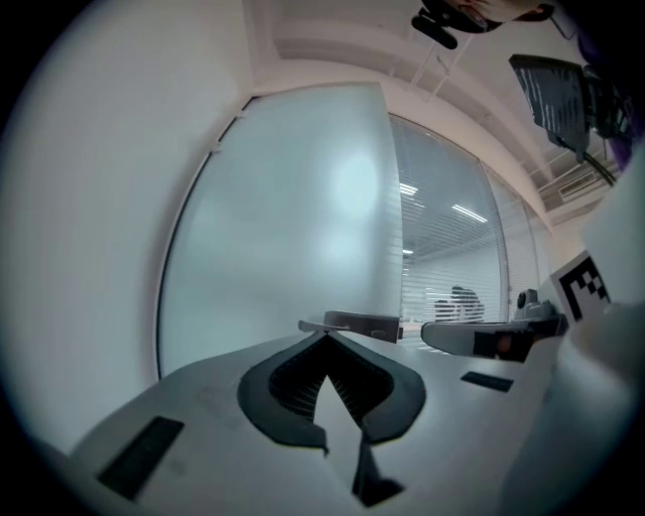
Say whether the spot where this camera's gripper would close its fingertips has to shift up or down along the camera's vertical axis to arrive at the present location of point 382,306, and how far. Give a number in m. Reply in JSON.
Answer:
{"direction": "down", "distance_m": 0.133}

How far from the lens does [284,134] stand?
66.2 cm

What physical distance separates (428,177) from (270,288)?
95.8 cm

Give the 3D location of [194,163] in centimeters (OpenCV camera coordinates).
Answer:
(-63.7, -45.8, 54.2)

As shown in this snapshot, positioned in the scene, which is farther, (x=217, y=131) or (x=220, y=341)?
(x=217, y=131)

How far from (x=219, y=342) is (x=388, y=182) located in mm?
970

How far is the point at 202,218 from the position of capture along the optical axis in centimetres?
53.5

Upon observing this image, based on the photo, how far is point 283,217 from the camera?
1.874 ft

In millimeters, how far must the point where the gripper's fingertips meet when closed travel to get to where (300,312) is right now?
433

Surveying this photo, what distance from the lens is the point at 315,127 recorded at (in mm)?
692

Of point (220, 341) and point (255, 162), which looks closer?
point (220, 341)

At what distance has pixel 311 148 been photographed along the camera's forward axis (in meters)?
0.654

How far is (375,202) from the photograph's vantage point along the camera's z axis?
619 mm

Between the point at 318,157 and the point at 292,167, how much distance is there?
137mm

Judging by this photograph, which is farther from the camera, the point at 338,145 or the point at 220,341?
the point at 338,145

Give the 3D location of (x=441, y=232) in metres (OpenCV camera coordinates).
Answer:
(0.572, -0.119, 0.626)

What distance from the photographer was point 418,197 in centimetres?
64.8

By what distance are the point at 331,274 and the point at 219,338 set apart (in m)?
0.480

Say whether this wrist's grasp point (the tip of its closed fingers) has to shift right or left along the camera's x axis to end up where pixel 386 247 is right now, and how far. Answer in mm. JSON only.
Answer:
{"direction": "right", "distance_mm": 238}

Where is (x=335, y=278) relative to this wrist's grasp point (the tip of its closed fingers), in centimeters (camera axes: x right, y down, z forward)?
(3.3, 2.6, 43.5)

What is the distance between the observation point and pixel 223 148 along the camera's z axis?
614mm

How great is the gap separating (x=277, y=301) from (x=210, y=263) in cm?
30.5

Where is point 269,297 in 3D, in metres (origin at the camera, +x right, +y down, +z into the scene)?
(-0.191, 0.145, 0.509)

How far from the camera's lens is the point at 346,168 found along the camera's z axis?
646 millimetres

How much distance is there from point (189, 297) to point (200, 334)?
0.145 meters
